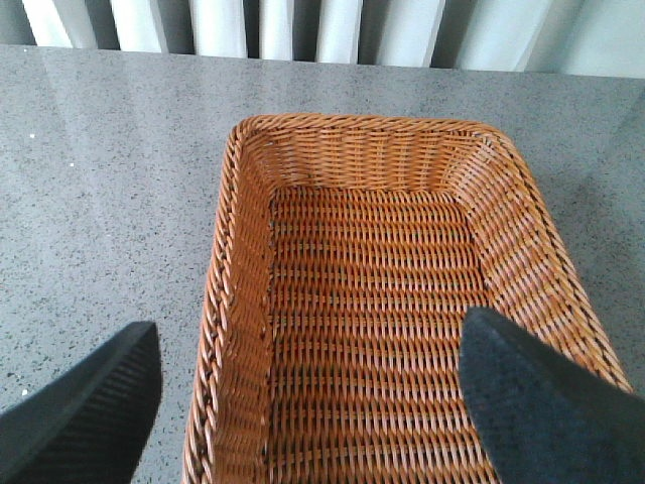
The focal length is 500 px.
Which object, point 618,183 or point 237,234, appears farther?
point 618,183

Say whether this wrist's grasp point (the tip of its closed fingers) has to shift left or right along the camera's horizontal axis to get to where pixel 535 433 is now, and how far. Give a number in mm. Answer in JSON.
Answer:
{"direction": "right", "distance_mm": 36}

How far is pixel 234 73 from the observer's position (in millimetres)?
577

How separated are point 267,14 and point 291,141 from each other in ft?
0.726

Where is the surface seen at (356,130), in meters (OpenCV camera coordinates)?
(0.029, -0.078, 0.423)

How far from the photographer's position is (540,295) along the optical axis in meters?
0.341

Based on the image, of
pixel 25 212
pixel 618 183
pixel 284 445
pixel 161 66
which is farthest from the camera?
pixel 161 66

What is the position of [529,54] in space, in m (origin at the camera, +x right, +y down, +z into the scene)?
(0.253, -0.204, 0.613)

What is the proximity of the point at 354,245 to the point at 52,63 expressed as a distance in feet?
1.344

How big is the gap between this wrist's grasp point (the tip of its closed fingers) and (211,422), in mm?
162

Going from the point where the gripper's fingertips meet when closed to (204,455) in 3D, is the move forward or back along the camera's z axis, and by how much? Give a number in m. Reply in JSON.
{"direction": "forward", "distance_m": 0.127}

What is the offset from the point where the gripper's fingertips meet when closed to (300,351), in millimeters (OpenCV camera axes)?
(-14, 55, 222)

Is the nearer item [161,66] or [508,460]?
[508,460]

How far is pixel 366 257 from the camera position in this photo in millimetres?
397

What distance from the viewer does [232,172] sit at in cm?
37.8

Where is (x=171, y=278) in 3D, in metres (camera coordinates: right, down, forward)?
(-0.116, 0.044, 0.383)

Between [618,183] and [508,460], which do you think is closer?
[508,460]

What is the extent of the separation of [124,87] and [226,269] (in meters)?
0.324

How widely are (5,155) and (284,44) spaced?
31.7 centimetres

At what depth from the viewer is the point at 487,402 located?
102 mm

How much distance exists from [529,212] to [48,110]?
46.0 centimetres

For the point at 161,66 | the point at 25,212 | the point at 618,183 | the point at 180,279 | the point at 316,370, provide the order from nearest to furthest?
the point at 316,370 → the point at 180,279 → the point at 25,212 → the point at 618,183 → the point at 161,66

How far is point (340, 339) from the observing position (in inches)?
13.69

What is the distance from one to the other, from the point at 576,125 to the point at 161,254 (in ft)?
1.522

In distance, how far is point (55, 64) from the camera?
558 mm

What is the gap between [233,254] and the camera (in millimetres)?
328

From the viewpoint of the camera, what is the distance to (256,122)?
414mm
